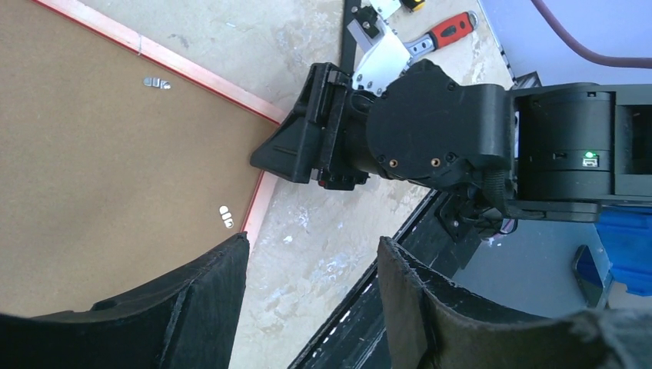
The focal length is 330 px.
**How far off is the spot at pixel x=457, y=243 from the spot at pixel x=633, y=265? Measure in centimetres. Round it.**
59 cm.

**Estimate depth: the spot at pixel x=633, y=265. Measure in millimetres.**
780 mm.

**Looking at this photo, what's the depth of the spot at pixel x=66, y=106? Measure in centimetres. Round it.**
27 cm.

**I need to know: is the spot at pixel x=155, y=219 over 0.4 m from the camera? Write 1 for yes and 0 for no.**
0

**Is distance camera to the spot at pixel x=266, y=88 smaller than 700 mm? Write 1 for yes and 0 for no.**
1

